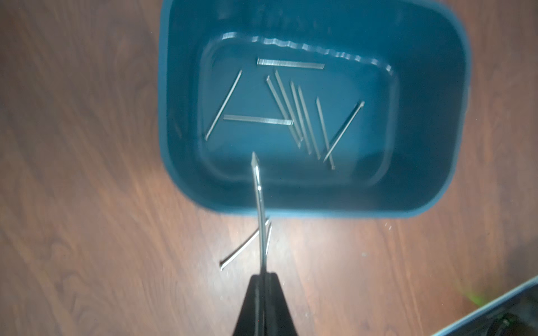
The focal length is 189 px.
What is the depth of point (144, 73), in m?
0.176
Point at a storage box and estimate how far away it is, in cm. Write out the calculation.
Location: (454, 116)
Endpoints: (158, 109), (465, 109)
Size in pixels = 465 - 158 = 307 px
Physical size ~ 24.3 cm
Depth = focal length * physical size / size in pixels = 189 * 24.3 / 307 = 15.0 cm
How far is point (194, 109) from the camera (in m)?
0.179
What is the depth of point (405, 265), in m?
0.246
